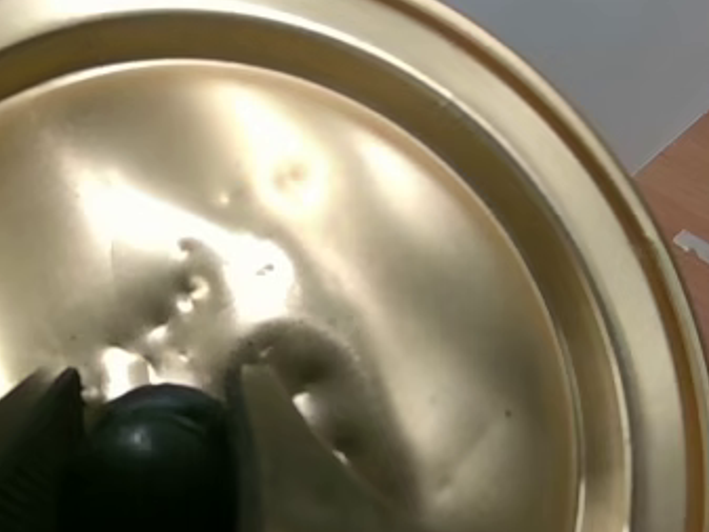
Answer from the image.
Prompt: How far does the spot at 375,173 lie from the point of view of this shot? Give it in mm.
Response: 155

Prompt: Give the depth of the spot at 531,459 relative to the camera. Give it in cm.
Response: 15.2

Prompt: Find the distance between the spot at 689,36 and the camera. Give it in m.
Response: 0.566

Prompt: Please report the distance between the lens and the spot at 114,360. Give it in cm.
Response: 14.7

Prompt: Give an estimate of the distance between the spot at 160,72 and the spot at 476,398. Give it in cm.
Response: 8.5

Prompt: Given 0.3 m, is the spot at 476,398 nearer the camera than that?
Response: Yes

